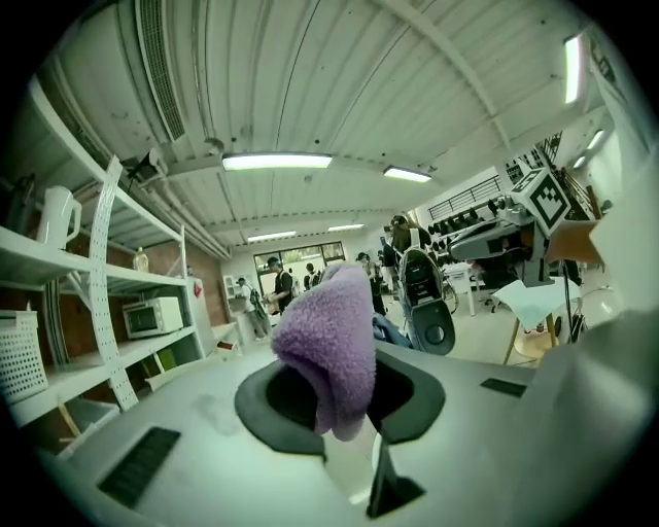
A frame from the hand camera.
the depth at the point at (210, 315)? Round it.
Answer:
approximately 2.8 m
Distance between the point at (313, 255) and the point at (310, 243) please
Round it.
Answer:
approximately 0.5 m
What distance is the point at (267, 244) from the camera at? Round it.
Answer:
approximately 5.0 m
